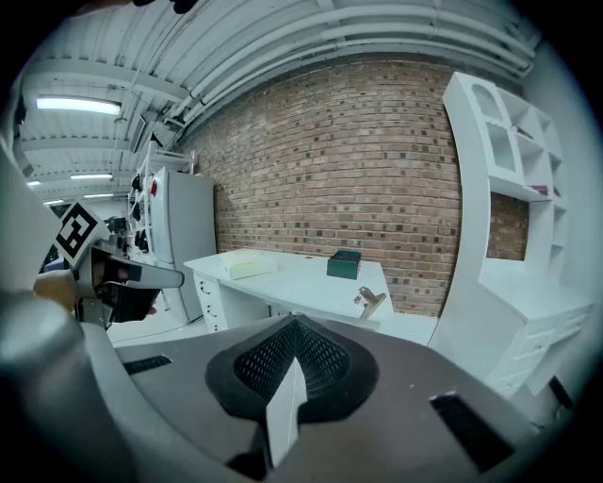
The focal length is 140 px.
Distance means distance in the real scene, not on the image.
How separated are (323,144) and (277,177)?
0.443 m

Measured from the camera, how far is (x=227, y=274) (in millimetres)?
710

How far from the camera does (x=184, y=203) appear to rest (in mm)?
1111

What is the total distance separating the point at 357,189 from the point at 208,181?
1455mm

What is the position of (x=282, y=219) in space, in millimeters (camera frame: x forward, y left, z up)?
(1144, 135, 214)

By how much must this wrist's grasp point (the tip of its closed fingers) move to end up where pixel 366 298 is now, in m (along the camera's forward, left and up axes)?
(0.296, -0.218, -0.111)

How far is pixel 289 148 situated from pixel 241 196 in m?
0.632

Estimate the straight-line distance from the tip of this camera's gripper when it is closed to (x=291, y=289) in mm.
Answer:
453

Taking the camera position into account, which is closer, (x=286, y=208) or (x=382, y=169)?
(x=382, y=169)

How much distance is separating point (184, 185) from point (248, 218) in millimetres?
714

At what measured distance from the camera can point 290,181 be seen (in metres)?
1.062

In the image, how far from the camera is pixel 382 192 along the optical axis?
0.811 metres

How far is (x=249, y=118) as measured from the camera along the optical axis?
44.07 inches

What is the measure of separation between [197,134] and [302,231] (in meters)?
2.197

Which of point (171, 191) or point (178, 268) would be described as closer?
point (171, 191)

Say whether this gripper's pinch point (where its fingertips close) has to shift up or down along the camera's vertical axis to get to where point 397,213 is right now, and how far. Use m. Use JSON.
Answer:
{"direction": "up", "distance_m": 0.257}

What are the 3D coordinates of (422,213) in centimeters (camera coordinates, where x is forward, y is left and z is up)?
(72.4, -78.0, 20.2)

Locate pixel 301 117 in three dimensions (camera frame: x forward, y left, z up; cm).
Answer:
(92.8, -1.9, 103.7)

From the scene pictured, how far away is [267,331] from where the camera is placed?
3.10 inches

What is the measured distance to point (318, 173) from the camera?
0.960 meters

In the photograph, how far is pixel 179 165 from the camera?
1.518 m

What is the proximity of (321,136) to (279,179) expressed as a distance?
1.539 ft

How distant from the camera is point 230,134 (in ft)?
4.098

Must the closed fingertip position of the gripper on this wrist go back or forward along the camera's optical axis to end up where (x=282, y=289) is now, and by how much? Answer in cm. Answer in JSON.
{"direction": "forward", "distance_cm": 43.8}

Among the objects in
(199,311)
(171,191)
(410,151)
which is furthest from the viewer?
(199,311)

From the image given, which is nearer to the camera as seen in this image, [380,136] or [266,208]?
[380,136]

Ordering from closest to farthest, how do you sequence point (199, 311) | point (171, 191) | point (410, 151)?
point (410, 151) → point (171, 191) → point (199, 311)
